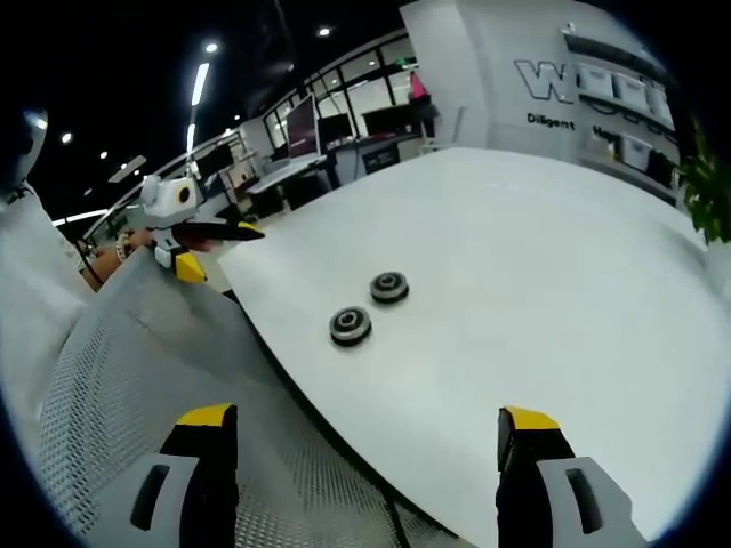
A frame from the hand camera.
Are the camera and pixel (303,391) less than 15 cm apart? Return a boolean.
False

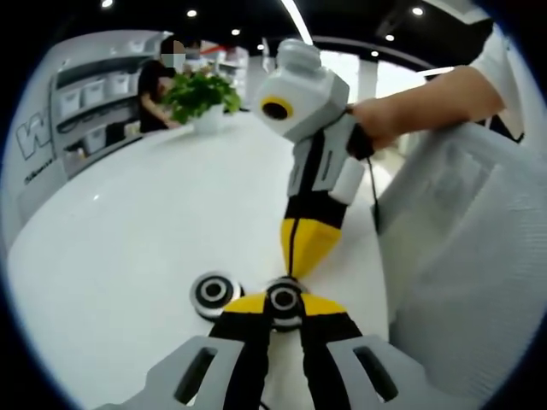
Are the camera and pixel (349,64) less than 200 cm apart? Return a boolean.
False

